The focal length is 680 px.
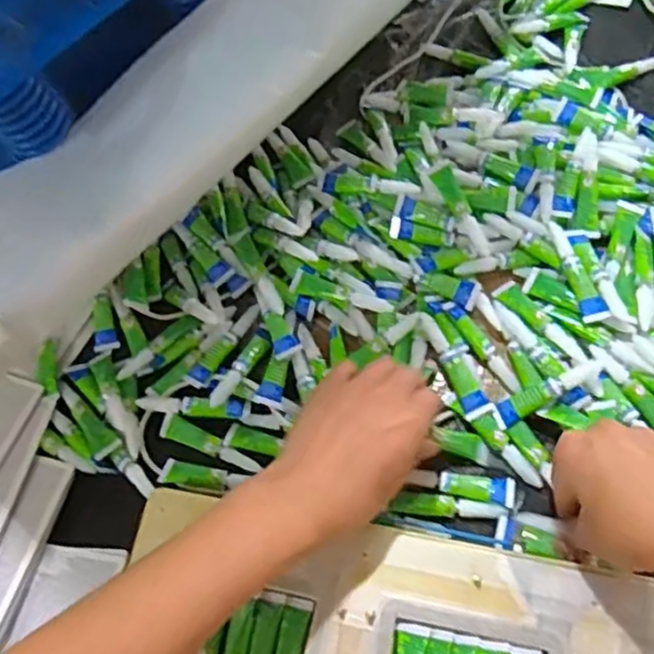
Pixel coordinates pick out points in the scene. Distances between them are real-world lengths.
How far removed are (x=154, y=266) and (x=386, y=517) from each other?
0.897ft

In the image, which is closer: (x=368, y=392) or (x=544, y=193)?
(x=368, y=392)

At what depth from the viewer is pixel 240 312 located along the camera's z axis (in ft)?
1.764

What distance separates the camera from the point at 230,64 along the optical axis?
42.4cm

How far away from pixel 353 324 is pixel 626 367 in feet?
0.637

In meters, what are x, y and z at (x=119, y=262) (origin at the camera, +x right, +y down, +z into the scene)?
(-0.128, -0.041, 0.415)

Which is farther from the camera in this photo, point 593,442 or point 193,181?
point 193,181

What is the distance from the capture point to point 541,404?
46.2cm

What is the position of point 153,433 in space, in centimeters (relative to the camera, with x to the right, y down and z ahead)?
(-12.8, 7.8, 50.6)

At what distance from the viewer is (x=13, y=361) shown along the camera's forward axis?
0.409 metres

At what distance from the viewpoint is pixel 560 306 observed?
498mm

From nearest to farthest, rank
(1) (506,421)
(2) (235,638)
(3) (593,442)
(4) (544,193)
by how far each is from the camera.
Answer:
(3) (593,442)
(2) (235,638)
(1) (506,421)
(4) (544,193)

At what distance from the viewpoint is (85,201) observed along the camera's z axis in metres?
0.382

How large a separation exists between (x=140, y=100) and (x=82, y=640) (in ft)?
0.986

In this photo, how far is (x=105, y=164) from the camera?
1.313 feet

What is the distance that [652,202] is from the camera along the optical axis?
514mm

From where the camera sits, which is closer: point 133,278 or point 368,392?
point 368,392

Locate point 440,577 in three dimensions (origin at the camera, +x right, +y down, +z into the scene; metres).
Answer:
(0.069, 0.150, 0.420)

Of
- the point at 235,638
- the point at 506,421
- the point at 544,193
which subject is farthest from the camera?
the point at 544,193

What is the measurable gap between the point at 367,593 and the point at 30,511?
246 millimetres

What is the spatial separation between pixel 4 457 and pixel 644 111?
0.587m

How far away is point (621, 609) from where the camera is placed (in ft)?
1.316

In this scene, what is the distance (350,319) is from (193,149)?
17.6 cm
